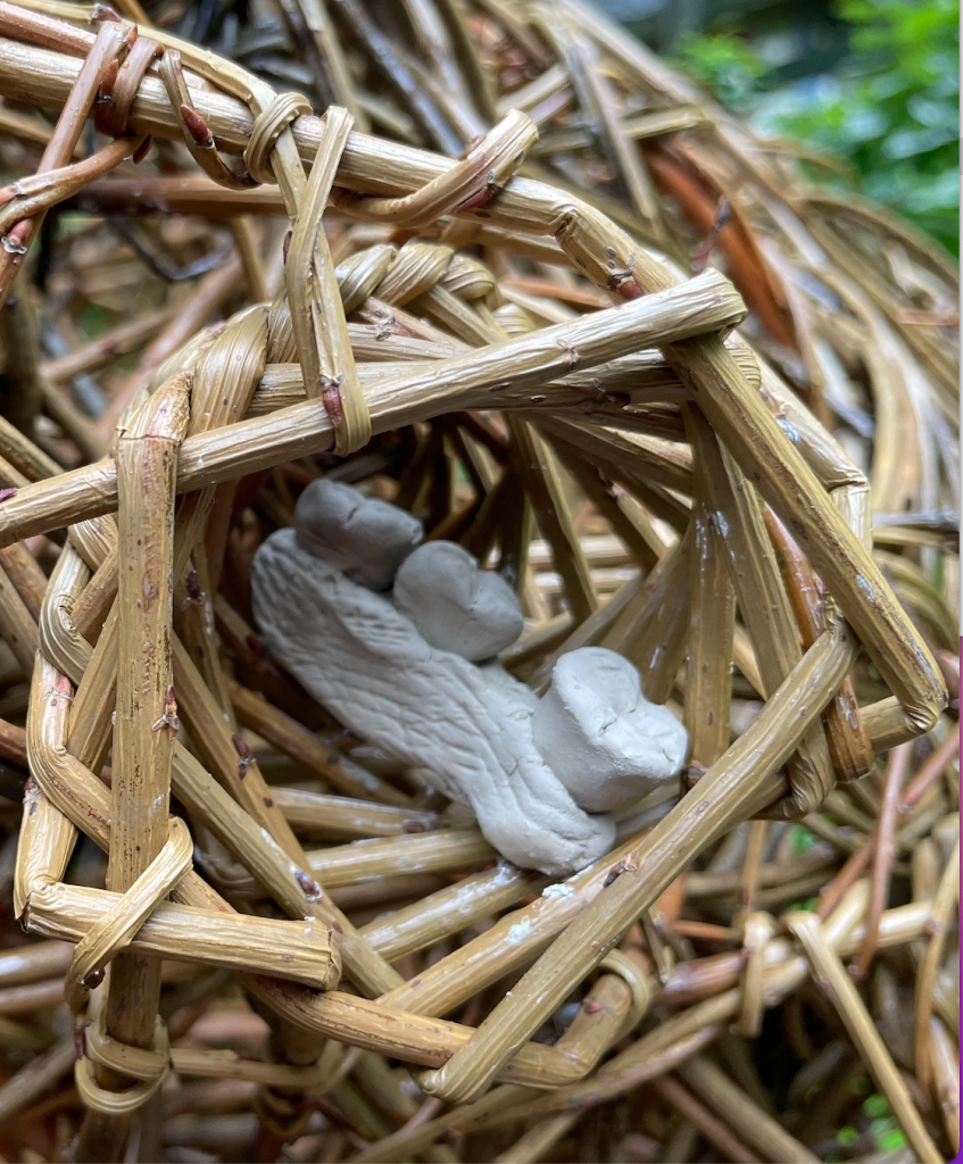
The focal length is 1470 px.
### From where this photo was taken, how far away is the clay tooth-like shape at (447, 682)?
About 28.7 cm

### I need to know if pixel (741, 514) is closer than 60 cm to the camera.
Yes

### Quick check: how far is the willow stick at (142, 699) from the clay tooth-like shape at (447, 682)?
About 7.4 cm

